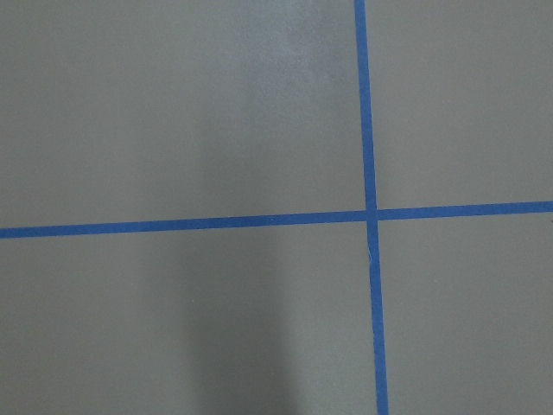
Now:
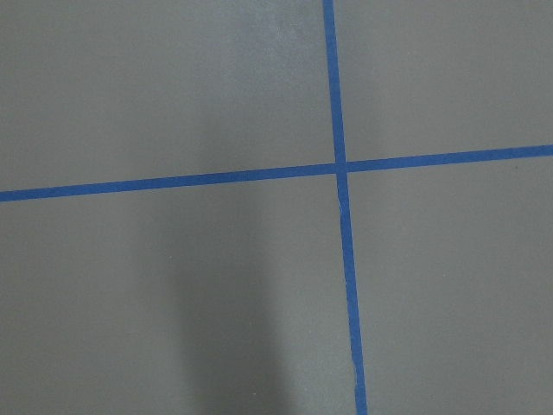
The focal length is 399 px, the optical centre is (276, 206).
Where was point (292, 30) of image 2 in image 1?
[324, 74]
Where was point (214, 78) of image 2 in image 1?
[244, 119]
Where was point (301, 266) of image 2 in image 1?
[327, 316]
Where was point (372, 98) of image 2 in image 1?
[405, 146]
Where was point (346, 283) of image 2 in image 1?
[375, 334]
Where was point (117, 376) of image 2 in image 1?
out of view
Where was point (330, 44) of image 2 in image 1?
[363, 89]
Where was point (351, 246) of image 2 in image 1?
[380, 297]
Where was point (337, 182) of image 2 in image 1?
[367, 230]
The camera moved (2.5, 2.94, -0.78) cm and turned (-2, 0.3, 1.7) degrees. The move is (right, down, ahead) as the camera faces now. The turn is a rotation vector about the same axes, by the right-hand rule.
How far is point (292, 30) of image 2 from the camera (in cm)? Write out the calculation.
Same point in image 1: (324, 74)
Lens distortion: small
With the camera's turn undone = (324, 74) rotated by (2, -0.3, -1.7) degrees = (318, 57)
Shift in y = 57 − 30 = 27 px
Pixels from centre = 57 − 206 = -149 px
Depth = (focal length × move down − pixels from centre × move ahead) ÷ shift = (399 × 2.94 − (-149) × (-0.78)) ÷ 27 = (1173.06 − 116.22) ÷ 27 = 1056.84 ÷ 27 = 39.1 cm
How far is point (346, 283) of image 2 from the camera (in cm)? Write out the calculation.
Same point in image 1: (375, 334)
Lens distortion: small
With the camera's turn undone = (375, 334) rotated by (2, -0.3, -1.7) degrees = (375, 316)
Shift in y = 316 − 283 = 33 px
Pixels from centre = 316 − 206 = 110 px
Depth = (focal length × move down − pixels from centre × move ahead) ÷ shift = (399 × 2.94 − 110 × (-0.78)) ÷ 33 = (1173.06 − (-85.8)) ÷ 33 = 1258.86 ÷ 33 = 38.1 cm
